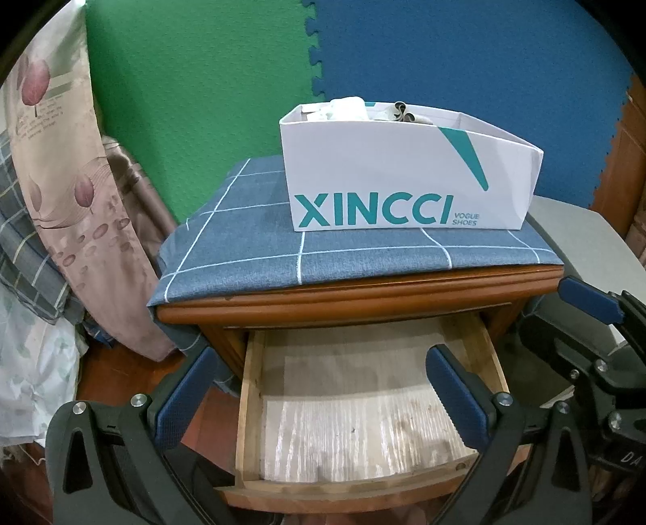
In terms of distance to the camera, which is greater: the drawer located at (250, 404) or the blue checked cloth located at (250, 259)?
The drawer

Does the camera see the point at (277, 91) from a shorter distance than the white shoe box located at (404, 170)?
No

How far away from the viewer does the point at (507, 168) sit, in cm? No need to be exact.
Roughly 19 centimetres

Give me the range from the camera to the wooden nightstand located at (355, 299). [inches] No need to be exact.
Roughly 8 inches

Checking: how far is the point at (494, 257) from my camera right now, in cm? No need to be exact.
Roughly 20 centimetres

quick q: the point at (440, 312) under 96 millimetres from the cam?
No

